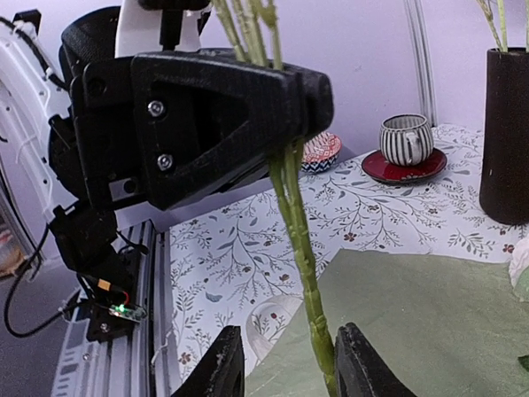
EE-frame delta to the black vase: 10 inches to the right, 1 inch up, 8 inches forward
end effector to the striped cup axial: 16 inches
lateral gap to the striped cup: 8 inches to the right
